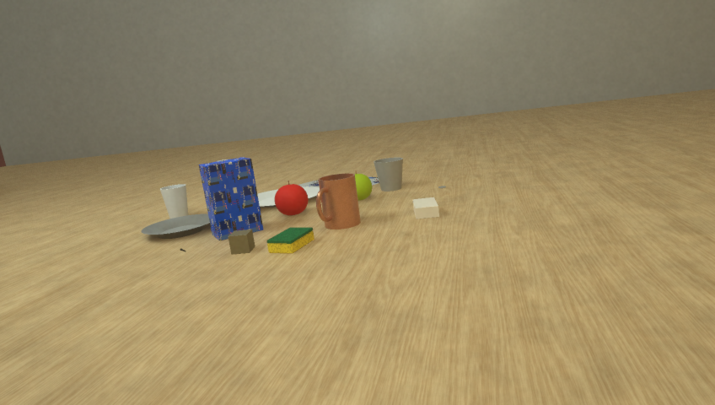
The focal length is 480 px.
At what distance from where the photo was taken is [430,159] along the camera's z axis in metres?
1.876

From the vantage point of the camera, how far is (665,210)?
88.3cm

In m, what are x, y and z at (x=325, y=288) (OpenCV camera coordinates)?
(-0.048, 0.129, 0.716)

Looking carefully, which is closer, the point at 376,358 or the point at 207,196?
the point at 376,358

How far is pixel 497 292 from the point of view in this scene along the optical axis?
63.2 cm

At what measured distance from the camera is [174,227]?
1.225 m

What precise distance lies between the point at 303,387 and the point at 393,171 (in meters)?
0.920

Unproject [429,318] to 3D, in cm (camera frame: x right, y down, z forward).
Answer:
(8.8, 14.1, 58.4)

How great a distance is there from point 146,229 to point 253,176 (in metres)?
0.321

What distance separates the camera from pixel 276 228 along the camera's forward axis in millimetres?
1109

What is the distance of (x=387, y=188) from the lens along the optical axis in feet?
4.464

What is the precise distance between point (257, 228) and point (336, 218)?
0.652 ft

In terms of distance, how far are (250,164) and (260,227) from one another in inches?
5.68

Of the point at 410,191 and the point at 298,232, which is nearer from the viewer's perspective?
the point at 298,232

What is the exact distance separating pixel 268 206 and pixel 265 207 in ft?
0.045

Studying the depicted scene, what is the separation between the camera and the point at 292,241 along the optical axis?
90.0 centimetres

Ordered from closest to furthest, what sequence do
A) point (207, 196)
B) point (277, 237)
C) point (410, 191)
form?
point (277, 237), point (207, 196), point (410, 191)

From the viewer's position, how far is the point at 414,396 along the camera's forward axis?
0.440 meters

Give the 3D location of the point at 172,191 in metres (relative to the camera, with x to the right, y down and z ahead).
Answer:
(-0.498, -0.028, 1.293)

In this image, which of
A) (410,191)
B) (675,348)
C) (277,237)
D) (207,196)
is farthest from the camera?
(410,191)

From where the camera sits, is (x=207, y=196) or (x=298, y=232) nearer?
(x=298, y=232)

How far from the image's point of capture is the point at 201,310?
2.271 feet

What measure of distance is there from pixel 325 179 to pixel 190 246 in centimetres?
32.9
